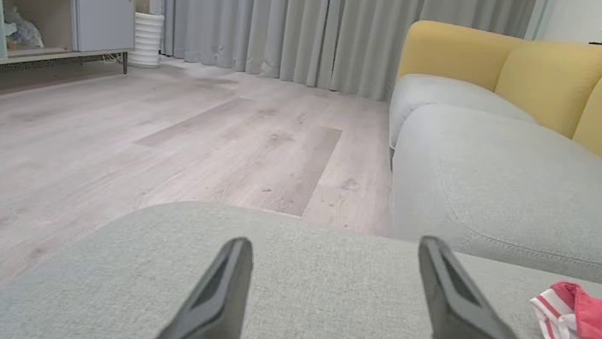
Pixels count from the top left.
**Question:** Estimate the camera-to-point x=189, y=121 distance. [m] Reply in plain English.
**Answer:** Close to 2.05 meters.

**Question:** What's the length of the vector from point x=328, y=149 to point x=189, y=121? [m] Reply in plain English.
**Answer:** Roughly 0.67 meters in a straight line.

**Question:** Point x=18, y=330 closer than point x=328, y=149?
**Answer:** Yes.

